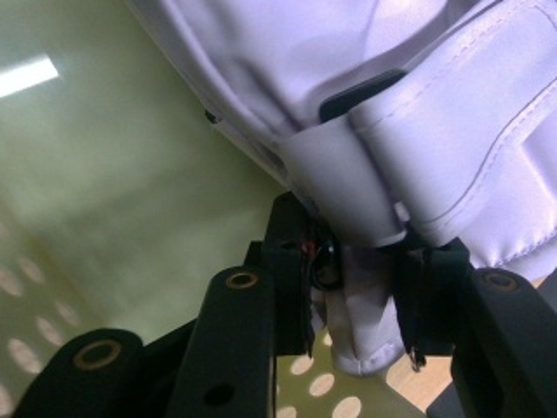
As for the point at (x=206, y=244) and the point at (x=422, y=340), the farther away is the point at (x=206, y=244).
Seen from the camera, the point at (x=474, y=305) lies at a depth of 6 cm.
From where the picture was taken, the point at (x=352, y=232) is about 8 cm away.
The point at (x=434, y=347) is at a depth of 8 cm.
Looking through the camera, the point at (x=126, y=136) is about 13 cm away.
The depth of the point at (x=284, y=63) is 8 cm.
